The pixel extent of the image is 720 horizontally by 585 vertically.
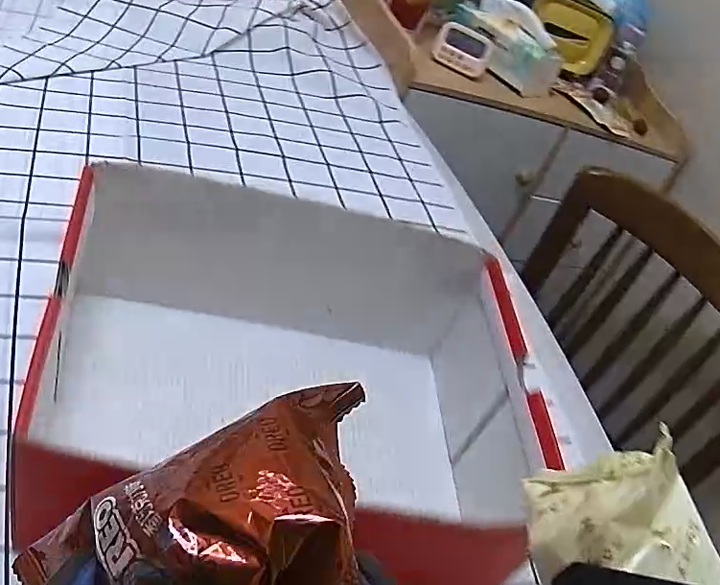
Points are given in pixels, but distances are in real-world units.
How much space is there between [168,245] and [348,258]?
0.122 meters

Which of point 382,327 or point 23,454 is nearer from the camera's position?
point 23,454

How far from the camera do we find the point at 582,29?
1.144 m

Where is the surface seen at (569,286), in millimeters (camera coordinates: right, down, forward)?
(332, -17, 1106)

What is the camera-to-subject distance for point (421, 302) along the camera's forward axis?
523 millimetres

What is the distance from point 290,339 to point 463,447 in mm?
147

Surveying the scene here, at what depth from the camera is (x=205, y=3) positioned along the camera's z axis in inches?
34.23

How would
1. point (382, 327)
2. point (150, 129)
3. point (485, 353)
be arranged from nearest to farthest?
point (485, 353) < point (382, 327) < point (150, 129)

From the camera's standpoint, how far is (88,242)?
0.449 m

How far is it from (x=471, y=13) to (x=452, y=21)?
0.257 ft

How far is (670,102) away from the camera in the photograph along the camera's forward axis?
4.053 feet

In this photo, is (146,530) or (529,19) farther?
(529,19)

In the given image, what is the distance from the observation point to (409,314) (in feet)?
1.737

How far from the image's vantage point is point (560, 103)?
1.096 m

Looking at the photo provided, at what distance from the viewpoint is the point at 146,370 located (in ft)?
1.475

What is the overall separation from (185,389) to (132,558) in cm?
33.2

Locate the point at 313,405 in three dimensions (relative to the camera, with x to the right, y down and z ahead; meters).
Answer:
(-0.010, 0.026, 0.163)

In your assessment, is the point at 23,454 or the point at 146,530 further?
the point at 23,454

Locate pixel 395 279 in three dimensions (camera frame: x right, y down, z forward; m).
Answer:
(0.025, -0.009, 0.508)

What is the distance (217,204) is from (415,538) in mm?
240

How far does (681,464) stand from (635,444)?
8.6 cm

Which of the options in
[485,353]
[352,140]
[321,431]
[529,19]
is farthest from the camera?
[529,19]

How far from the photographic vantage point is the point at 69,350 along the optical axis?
0.437 m
